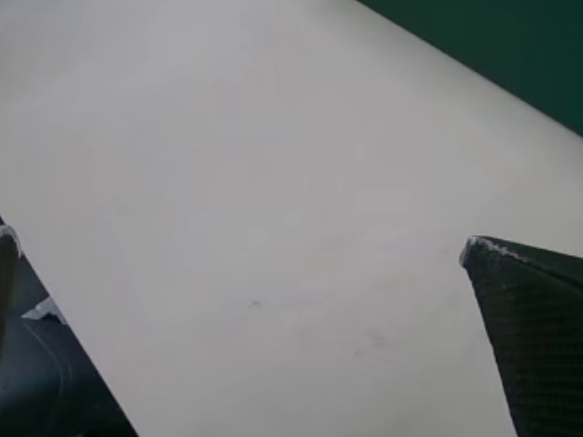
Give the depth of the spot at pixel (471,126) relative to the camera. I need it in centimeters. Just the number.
24.0
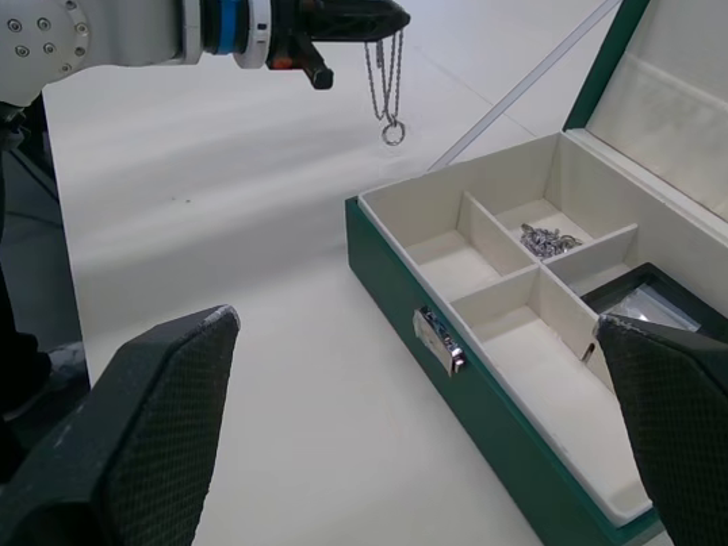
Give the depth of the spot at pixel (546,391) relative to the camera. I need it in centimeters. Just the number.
28.6
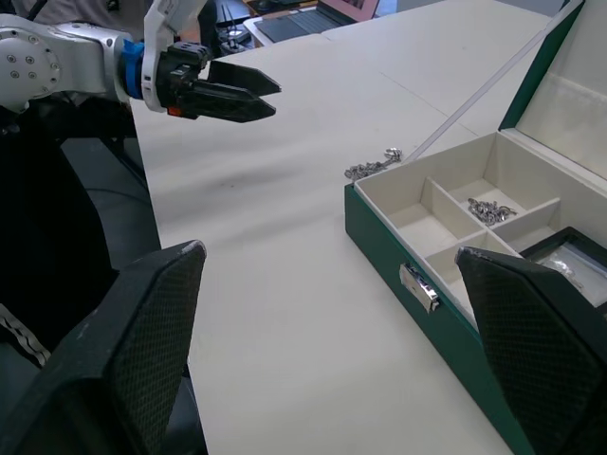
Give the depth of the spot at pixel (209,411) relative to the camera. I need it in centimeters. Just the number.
25.5
